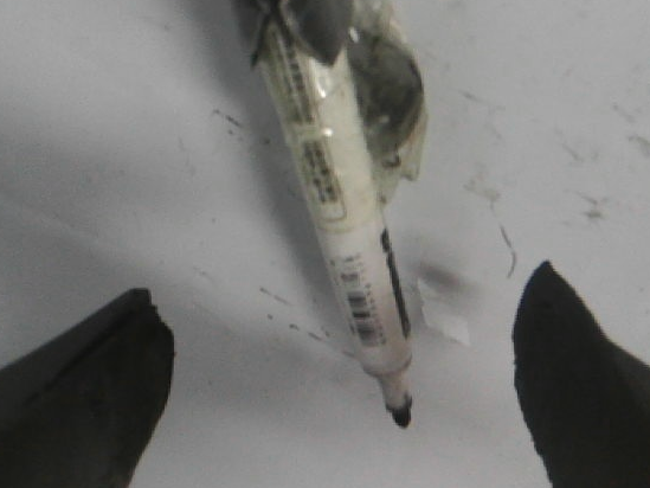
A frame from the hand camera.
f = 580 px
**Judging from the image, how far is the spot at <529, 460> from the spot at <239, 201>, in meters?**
Best guess: 0.110 meters.

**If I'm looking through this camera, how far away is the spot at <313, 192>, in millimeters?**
I'd estimate 115 millimeters.

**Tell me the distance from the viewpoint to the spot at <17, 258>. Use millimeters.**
It's about 170 millimeters away.

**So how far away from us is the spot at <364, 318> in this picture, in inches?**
Looks like 5.1 inches.

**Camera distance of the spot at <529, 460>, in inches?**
Close to 6.7 inches.

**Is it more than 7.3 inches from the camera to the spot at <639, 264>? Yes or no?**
no

